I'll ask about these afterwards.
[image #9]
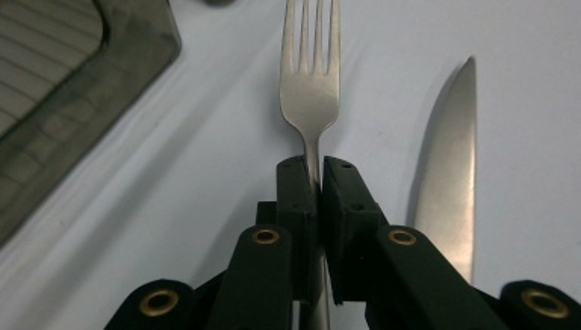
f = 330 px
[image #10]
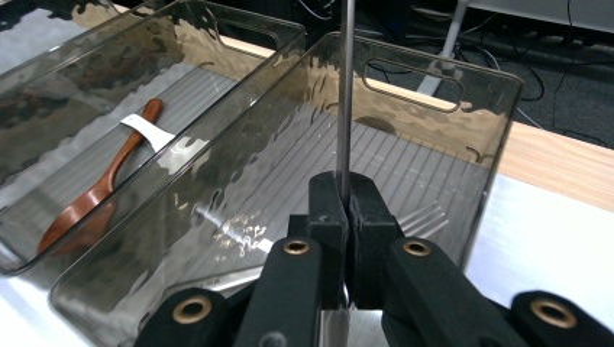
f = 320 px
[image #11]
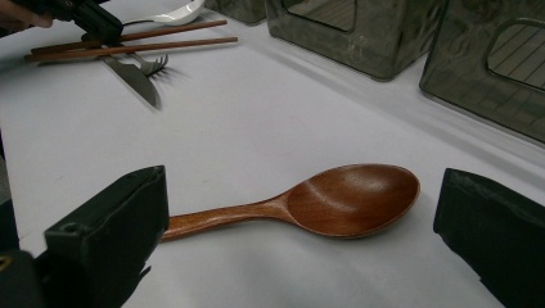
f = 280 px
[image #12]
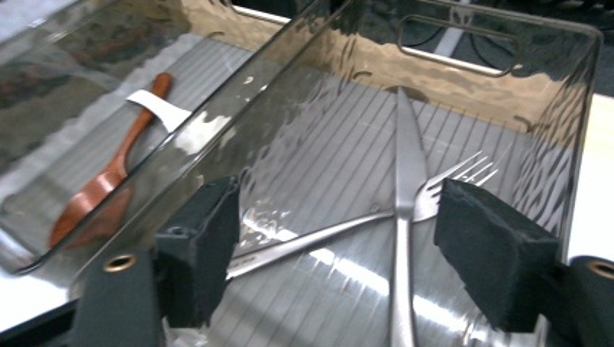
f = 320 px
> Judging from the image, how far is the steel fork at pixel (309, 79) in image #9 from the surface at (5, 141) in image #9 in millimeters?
98 mm
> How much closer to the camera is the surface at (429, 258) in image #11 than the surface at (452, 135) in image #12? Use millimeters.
108 mm
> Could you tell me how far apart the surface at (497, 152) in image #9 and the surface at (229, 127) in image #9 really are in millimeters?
110 mm
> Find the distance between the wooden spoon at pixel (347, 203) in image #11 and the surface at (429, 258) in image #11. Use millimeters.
44 mm
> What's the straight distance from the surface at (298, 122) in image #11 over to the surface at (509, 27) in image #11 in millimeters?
126 mm
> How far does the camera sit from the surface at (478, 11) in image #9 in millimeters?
175 mm
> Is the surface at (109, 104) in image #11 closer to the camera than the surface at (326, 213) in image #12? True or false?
false
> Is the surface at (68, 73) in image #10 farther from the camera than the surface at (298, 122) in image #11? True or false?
true
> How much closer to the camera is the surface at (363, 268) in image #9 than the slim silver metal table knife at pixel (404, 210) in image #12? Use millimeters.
127 mm
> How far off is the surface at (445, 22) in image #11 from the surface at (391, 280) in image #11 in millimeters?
151 mm
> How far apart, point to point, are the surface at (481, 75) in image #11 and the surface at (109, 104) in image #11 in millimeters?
290 mm
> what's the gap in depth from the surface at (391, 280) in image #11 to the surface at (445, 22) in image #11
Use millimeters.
41 mm
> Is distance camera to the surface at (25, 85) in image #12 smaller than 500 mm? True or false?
true
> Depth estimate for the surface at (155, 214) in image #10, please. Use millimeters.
173 mm
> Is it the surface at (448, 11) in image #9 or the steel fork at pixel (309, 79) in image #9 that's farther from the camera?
the surface at (448, 11) in image #9
